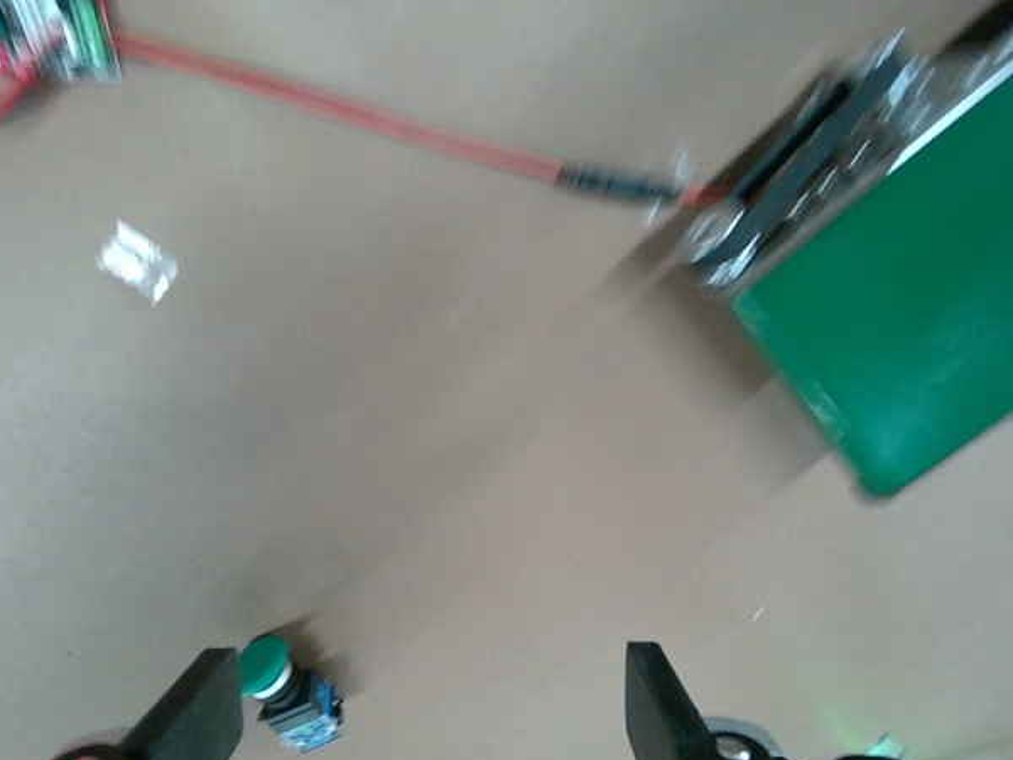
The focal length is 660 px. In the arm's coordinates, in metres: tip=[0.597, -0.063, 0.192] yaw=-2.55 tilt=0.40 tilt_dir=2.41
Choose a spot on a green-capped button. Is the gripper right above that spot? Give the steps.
Green-capped button: at (264, 657)
Going straight down, the gripper lands at: (417, 360)
Offset right in the image ≈ -0.104 m
Offset up in the image ≈ -0.180 m
Image right, in the arm's axes = (cos(yaw), sin(yaw)) = (cos(-2.55), sin(-2.55)) = (-0.830, -0.558)
Image up, in the arm's axes = (-sin(yaw), cos(yaw)) = (0.558, -0.830)
Move = offset right * image right + offset up * image up = -0.104 * (-0.830, -0.558) + (-0.180) * (0.558, -0.830) = (-0.014, 0.207) m
New position = tip + move = (0.597, -0.063) + (-0.014, 0.207) = (0.583, 0.144) m
Length of the move = sqrt((-0.014)^2 + 0.207^2) = 0.207 m
Lined up (within 0.02 m)? 0.207 >= 0.02, so no
